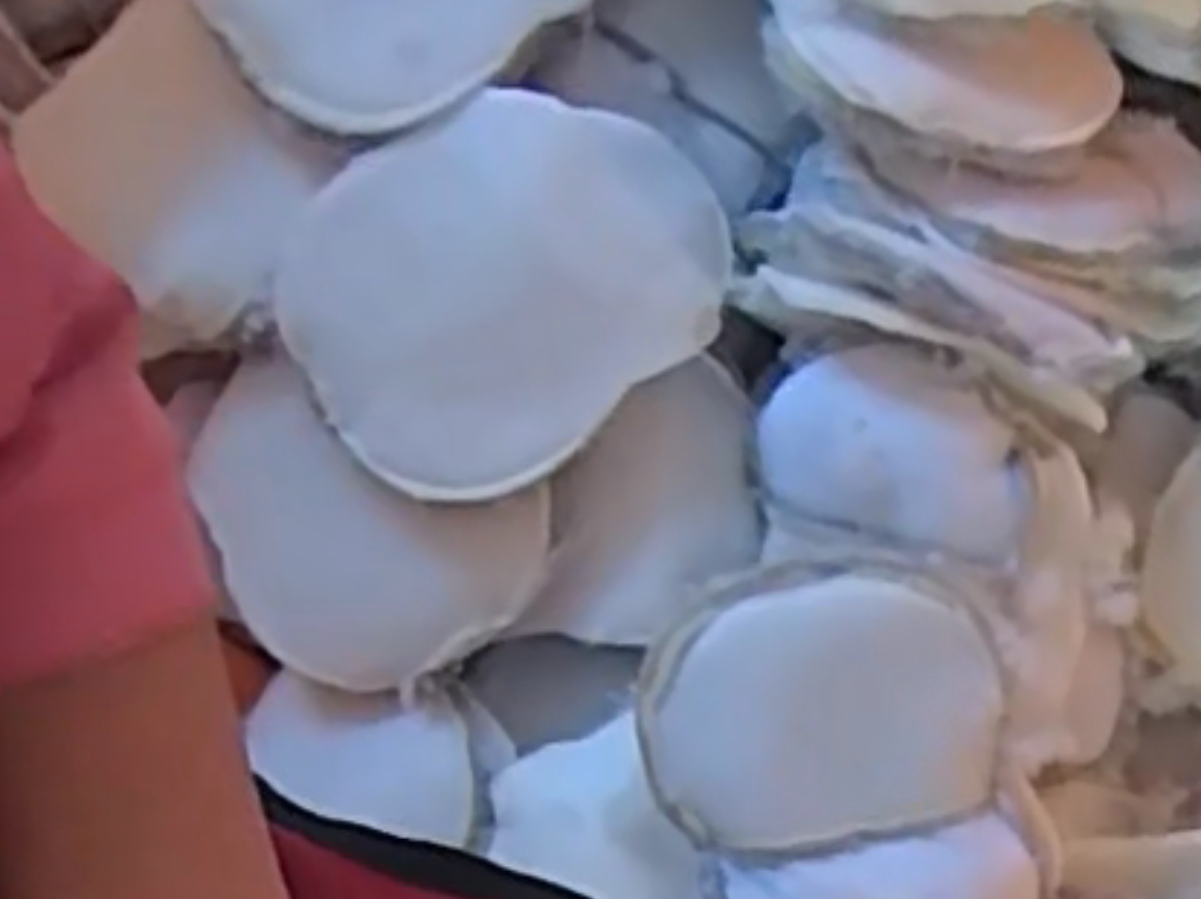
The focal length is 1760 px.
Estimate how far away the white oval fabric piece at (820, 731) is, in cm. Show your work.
Endpoints: (635, 710), (1006, 710)
True size ≈ 14.2 cm
Apparent size = 1006 − 635 = 371 px
Depth = focal length × true size ÷ apparent size = 1760 × 14.2 ÷ 371 = 67.4 cm
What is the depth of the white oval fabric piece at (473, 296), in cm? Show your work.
Endpoints: (326, 423), (666, 140)
True size ≈ 18.0 cm
Apparent size = √((666 − 326)² + (423 − 140)²) = 442 px
Depth = focal length × true size ÷ apparent size = 1760 × 18.0 ÷ 442 = 71.7 cm
